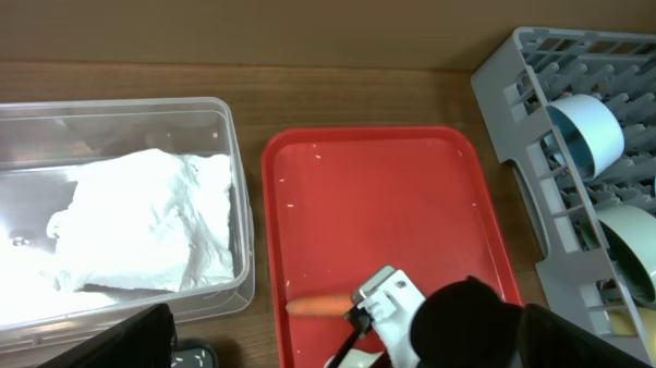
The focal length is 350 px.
1. which way to nudge the arm for the carrot seen at (328,305), left or right
left
2. how far forward along the gripper's axis is the carrot seen at (328,305) relative to the finger tips
21.7 centimeters
